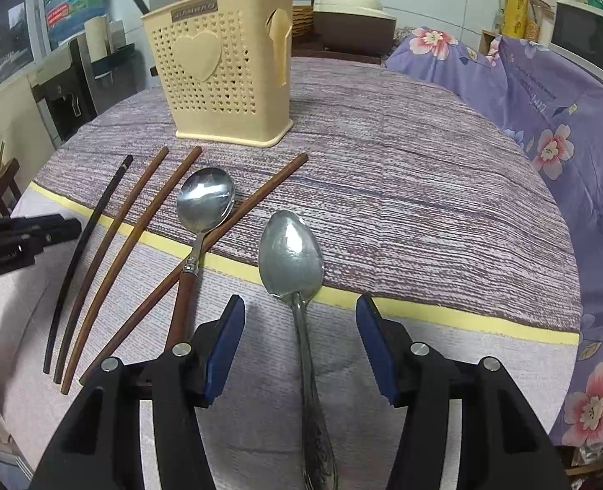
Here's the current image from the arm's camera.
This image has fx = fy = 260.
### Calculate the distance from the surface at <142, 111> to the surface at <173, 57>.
0.221 meters

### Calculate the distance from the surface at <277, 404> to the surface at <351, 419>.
0.035 meters

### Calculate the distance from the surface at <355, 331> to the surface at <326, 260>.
0.047 meters

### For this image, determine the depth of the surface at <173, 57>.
0.172 meters

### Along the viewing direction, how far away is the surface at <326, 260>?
0.155 meters

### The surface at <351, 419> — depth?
0.098 meters

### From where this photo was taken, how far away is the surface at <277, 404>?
0.105 meters

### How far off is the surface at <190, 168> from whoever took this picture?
0.218 meters

